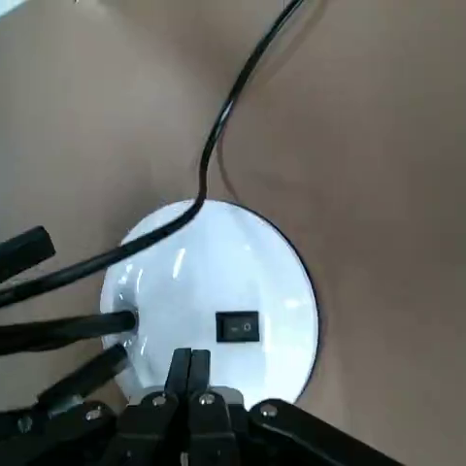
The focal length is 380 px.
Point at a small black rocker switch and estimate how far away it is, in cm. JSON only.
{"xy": [236, 327], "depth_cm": 19.9}
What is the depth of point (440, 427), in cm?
16.9
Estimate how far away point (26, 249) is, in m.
0.16
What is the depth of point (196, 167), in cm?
23.2
